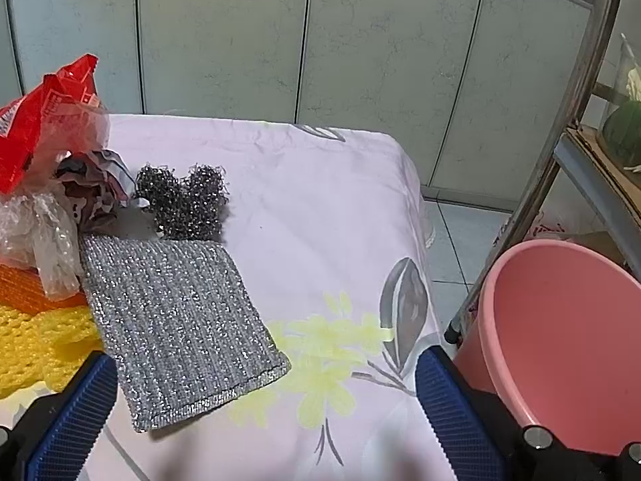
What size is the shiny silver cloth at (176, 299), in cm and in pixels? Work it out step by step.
Physical span ≈ 9.5 cm
Endpoints: (155, 239), (216, 407)
Apparent span = √((216 - 155)² + (407 - 239)²) = 179 px
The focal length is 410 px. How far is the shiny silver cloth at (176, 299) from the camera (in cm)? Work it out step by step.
Depth = focal length × physical span / apparent span = 410 × 9.5 / 179 = 21.8 cm
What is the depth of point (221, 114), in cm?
102.0
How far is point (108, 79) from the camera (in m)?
0.968
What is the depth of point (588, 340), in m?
0.300
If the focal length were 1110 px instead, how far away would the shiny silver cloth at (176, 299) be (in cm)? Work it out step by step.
Depth = focal length × physical span / apparent span = 1110 × 9.5 / 179 = 58.9 cm
